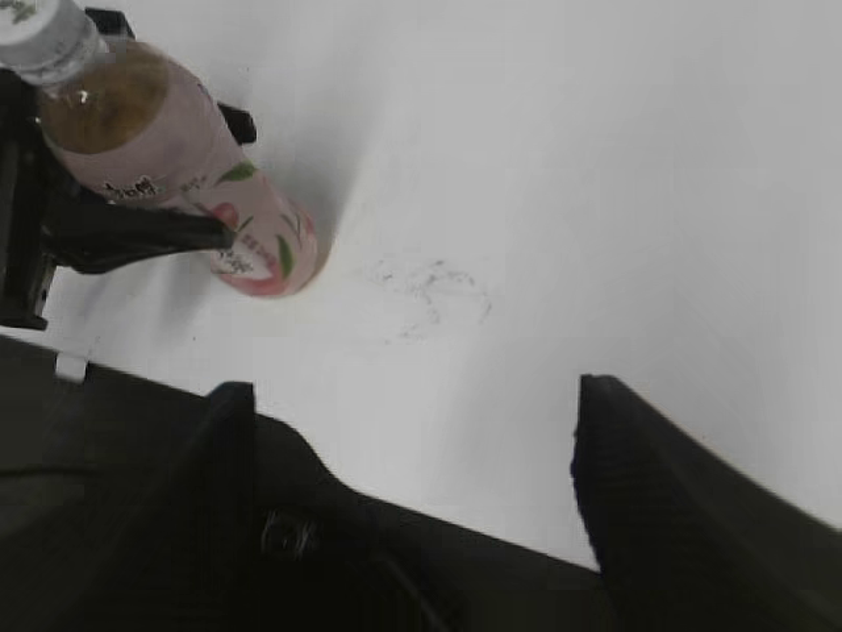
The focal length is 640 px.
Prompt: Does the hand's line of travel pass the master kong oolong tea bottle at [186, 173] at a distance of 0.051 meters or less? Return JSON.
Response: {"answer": false}

